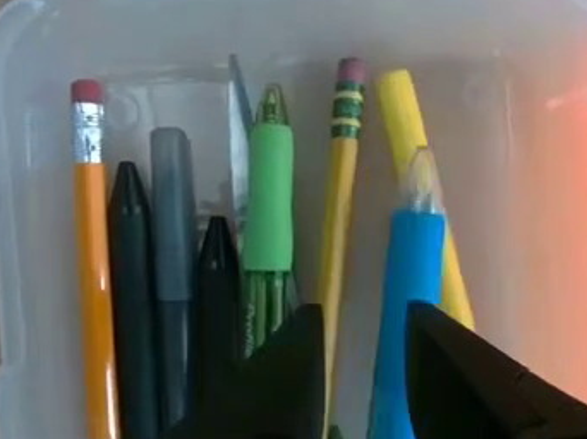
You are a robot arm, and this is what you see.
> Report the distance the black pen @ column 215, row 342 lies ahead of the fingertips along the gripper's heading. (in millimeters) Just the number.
18
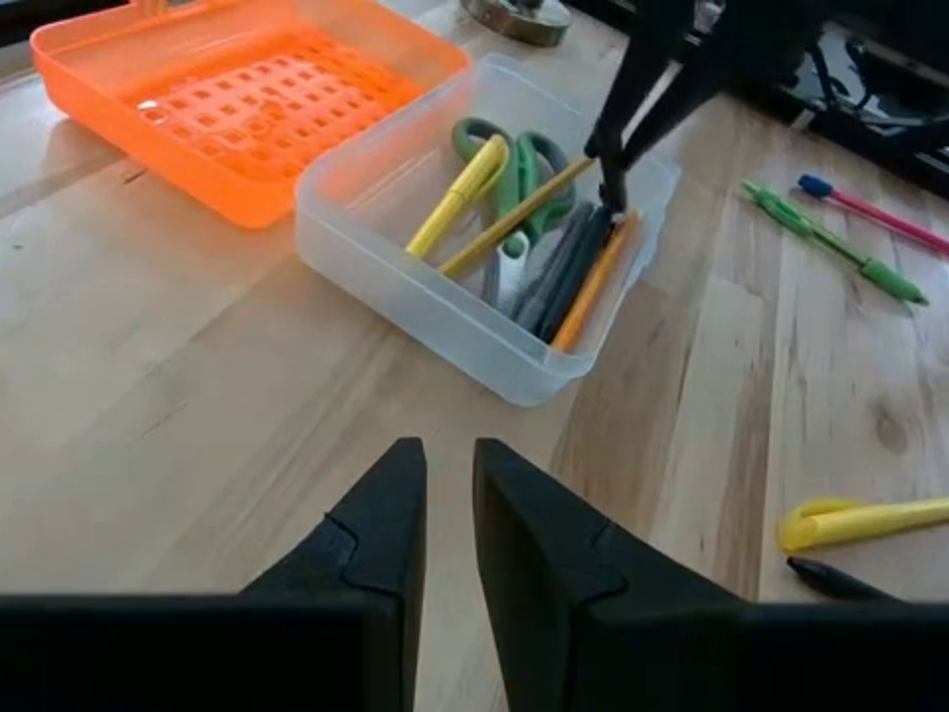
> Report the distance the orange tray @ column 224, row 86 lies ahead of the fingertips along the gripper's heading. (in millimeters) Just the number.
269
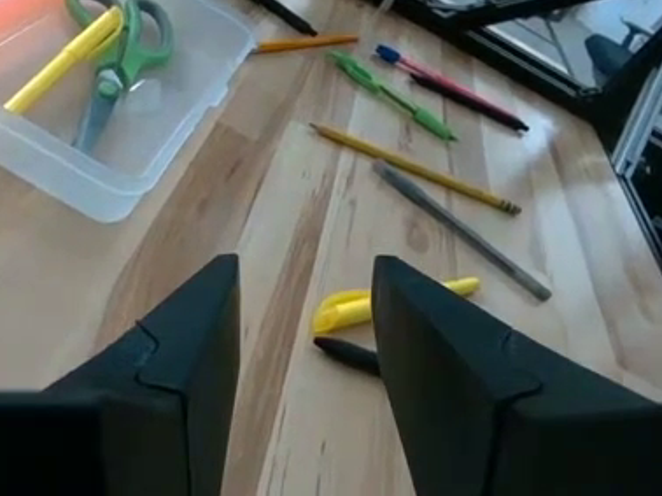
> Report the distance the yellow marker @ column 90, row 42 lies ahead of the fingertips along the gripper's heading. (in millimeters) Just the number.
248
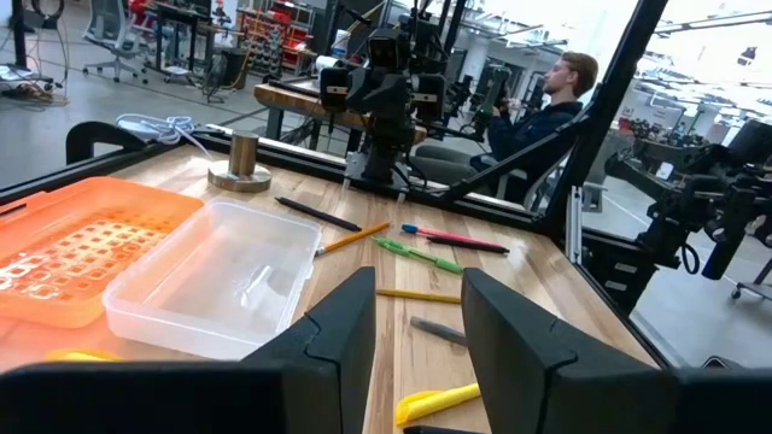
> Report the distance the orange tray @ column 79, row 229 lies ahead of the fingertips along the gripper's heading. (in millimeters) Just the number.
274
